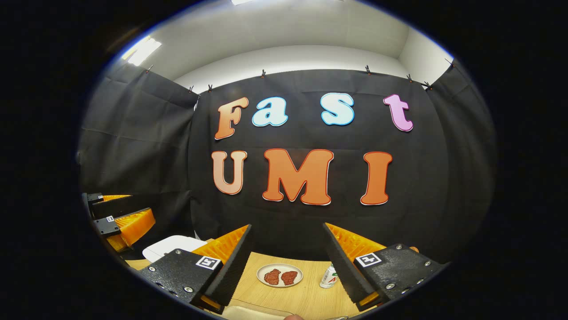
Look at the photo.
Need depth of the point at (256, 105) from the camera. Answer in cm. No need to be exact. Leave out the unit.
84

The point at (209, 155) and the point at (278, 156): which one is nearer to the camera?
point at (278, 156)

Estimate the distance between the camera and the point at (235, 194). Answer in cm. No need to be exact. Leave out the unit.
81

